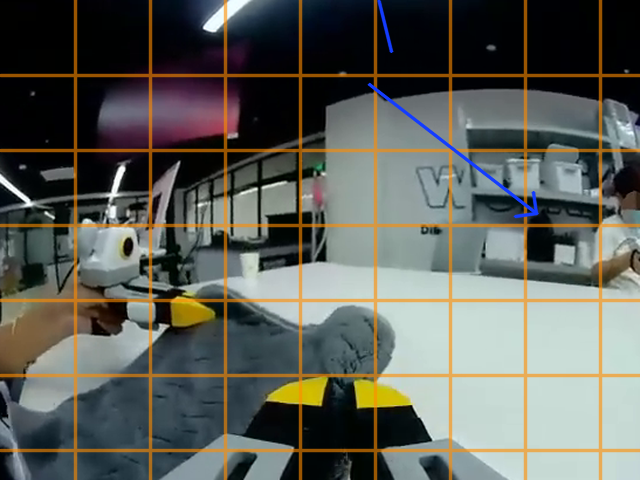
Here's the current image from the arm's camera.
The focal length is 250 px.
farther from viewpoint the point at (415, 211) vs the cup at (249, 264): point at (415, 211)
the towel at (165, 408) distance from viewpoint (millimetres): 100
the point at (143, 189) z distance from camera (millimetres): 4937
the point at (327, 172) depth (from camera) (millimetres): 2985
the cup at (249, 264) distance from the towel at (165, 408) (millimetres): 792
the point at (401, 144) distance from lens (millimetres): 2660
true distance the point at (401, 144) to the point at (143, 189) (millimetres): 5794
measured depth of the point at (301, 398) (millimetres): 81
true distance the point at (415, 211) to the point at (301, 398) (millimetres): 2773
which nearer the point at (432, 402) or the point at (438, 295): point at (432, 402)
